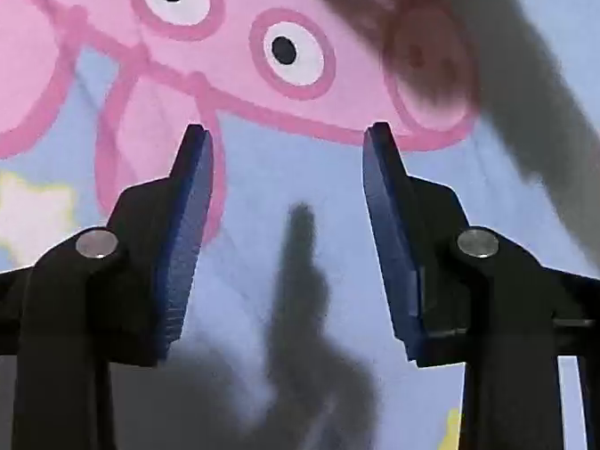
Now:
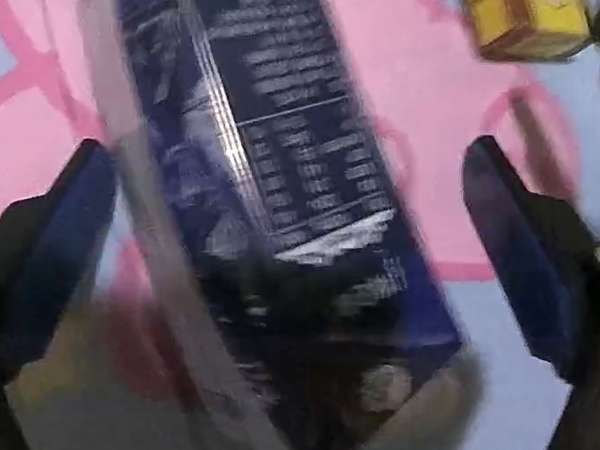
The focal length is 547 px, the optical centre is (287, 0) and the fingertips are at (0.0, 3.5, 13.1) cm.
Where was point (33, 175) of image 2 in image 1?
[21, 58]
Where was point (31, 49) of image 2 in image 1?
out of view
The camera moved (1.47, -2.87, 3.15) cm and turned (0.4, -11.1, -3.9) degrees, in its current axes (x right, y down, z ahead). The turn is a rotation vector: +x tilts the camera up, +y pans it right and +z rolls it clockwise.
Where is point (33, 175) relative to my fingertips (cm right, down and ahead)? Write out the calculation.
In image 1: (21, 58)
Lens distortion: too large to triangulate
Estimated depth ~ 11.7 cm
Right of the camera ~ -6.1 cm
Down from the camera ~ 4.2 cm
From the fingertips = (right, down, depth) - fingertips = (-6.1, 4.2, 11.7) - (0.0, 3.5, 13.1) = (-6.1, 0.7, -1.4) cm
Between the fingers? no
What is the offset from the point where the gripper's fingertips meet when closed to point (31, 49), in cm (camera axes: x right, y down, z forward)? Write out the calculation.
In image 1: out of view, so can't triangulate
Estimated depth ~ 13.2 cm
Right of the camera ~ -6.7 cm
Down from the camera ~ 1.3 cm
From the fingertips = (right, down, depth) - fingertips = (-6.7, 1.3, 13.2) - (0.0, 3.5, 13.1) = (-6.7, -2.2, 0.1) cm
Between the fingers? no
